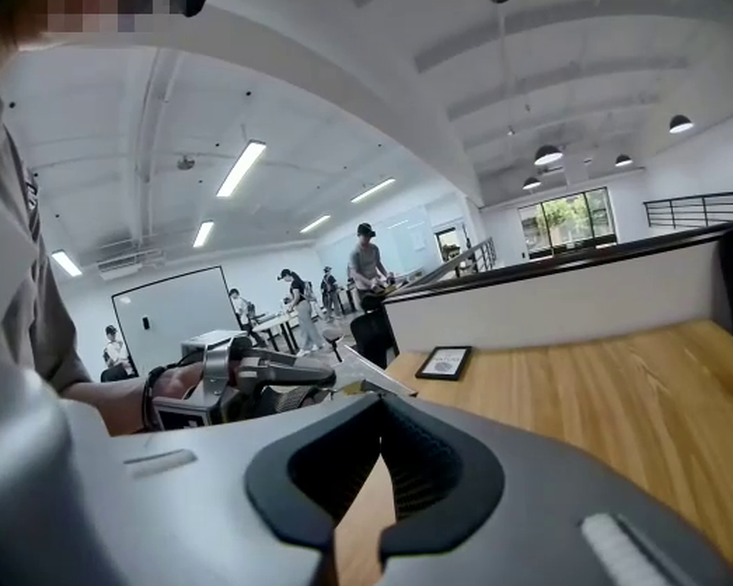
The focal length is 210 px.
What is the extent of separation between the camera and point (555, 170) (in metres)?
4.333

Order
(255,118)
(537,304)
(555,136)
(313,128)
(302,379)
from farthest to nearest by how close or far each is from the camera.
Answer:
(555,136) → (313,128) → (255,118) → (537,304) → (302,379)

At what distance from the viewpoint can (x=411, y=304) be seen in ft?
2.820

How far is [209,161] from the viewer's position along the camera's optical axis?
9.389ft

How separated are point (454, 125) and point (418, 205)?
2186 mm

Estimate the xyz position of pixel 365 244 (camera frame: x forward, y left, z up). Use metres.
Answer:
(2.867, 0.024, 0.663)

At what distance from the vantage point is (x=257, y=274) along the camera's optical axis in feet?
19.334

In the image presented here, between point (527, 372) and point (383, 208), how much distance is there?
5880mm

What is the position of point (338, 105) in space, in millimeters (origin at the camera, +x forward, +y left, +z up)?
(1053, 193, 1141)

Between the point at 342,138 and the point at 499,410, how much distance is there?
4.708 m

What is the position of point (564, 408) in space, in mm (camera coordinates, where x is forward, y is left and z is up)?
(322, -436, -261)

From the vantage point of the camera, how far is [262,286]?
5.959m

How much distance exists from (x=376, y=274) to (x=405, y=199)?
3479 millimetres

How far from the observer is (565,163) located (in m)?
3.975

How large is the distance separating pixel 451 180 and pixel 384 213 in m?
2.700

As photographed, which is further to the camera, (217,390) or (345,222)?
(345,222)

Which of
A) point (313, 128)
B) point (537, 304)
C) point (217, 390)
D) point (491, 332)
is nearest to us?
point (217, 390)

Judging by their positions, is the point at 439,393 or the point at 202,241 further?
the point at 202,241

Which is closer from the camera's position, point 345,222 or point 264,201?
point 264,201

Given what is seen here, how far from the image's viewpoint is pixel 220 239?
17.446 feet

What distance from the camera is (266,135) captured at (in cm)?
287.2

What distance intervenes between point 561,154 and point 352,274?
4091 millimetres

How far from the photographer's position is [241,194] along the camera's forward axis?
4312 mm
